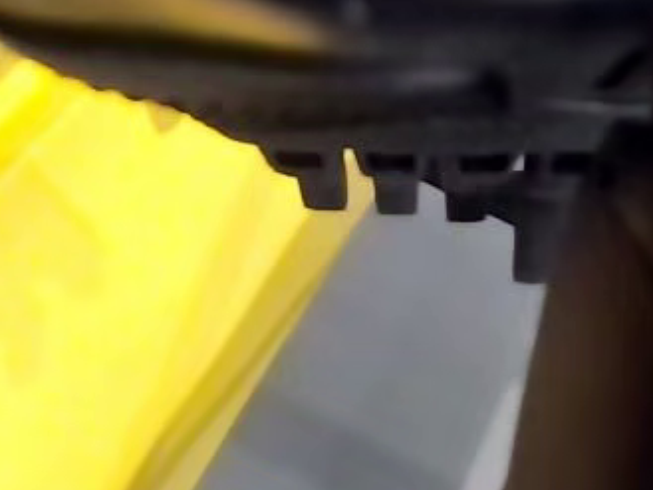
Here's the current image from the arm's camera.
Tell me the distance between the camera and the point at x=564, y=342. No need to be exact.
It's 6 centimetres away.
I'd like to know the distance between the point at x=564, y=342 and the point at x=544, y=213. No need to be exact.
About 6 centimetres.
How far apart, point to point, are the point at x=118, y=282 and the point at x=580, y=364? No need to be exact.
Close to 23 centimetres.
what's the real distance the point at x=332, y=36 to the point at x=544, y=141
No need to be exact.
Somewhere around 3 centimetres.
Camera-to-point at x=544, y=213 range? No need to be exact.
It's roughly 11 centimetres from the lens.
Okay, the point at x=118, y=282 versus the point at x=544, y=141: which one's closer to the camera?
The point at x=544, y=141 is the nearer one.
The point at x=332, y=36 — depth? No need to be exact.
The point at x=332, y=36 sits about 5 centimetres away.
